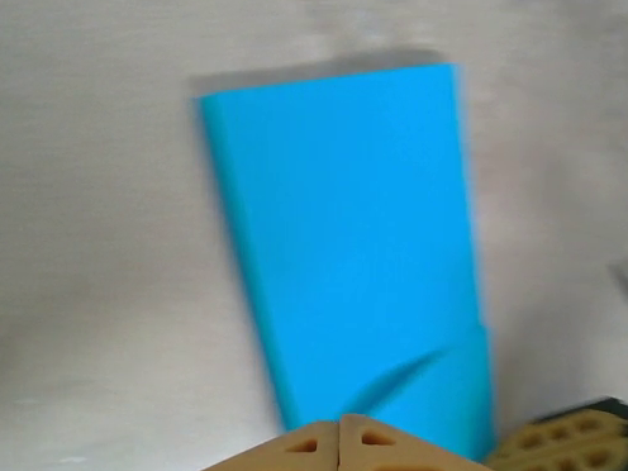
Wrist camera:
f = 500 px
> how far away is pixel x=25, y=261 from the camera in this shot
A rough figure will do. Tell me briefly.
Close to 10 cm.
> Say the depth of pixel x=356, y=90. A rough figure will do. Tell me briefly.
Roughly 15 cm from the viewpoint.
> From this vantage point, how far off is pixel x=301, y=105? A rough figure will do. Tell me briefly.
14 cm, roughly.
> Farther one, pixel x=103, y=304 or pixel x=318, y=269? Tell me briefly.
Pixel x=318, y=269 sits farther back.
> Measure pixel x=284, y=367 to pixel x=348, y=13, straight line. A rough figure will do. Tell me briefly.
Somewhere around 11 cm.
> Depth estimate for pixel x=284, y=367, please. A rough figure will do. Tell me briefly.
The camera is 14 cm from pixel x=284, y=367.
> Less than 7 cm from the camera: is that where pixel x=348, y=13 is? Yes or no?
No.
